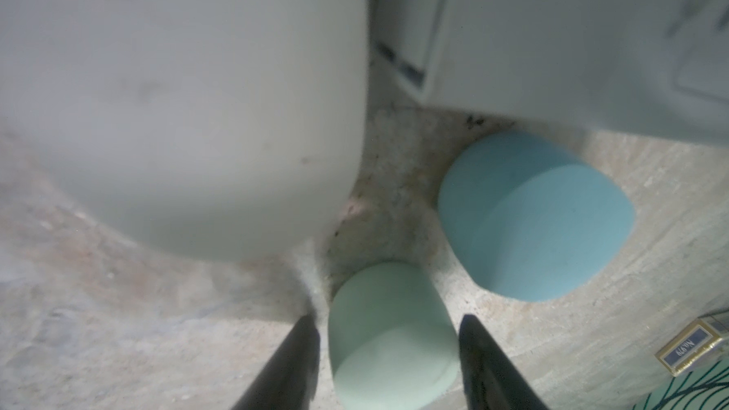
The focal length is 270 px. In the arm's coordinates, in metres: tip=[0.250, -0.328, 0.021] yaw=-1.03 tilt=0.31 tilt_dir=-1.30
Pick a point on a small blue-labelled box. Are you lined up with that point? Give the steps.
Small blue-labelled box: pixel (694, 348)
Going straight down, the gripper lands at: (386, 325)
Gap right in the picture ≈ 0.294 m
Gap up in the picture ≈ -0.169 m
Picture right, in the arm's axes = (cos(yaw), sin(yaw)) = (cos(-1.03), sin(-1.03)) = (0.515, -0.857)
Picture up, in the arm's axes = (-sin(yaw), cos(yaw)) = (0.857, 0.515)
Move = gap right × picture right + gap up × picture up = 0.294 × (0.515, -0.857) + (-0.169) × (0.857, 0.515) = (0.007, -0.339) m
New position = tip + move = (0.250, -0.328) + (0.007, -0.339) = (0.257, -0.667) m
Distance to move = √(0.007² + (-0.339)²) = 0.339 m
Lined up (within 0.02 m)? 0.339 ≥ 0.02, so no
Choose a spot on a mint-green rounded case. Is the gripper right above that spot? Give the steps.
Mint-green rounded case: pixel (389, 335)
Going straight down, the gripper lands at: (386, 325)
Gap right in the picture ≈ -0.003 m
Gap up in the picture ≈ 0.018 m (measured parallel to the ground, though from here the point appears below the landing spot)
Picture right, in the arm's axes = (cos(yaw), sin(yaw)) = (cos(-1.03), sin(-1.03)) = (0.515, -0.857)
Picture up, in the arm's axes = (-sin(yaw), cos(yaw)) = (0.857, 0.515)
Move = gap right × picture right + gap up × picture up = -0.003 × (0.515, -0.857) + 0.018 × (0.857, 0.515) = (0.014, 0.012) m
New position = tip + move = (0.250, -0.328) + (0.014, 0.012) = (0.264, -0.316) m
Distance to move = √(0.014² + 0.012²) = 0.018 m
Lined up (within 0.02 m)? 0.018 < 0.02, so yes
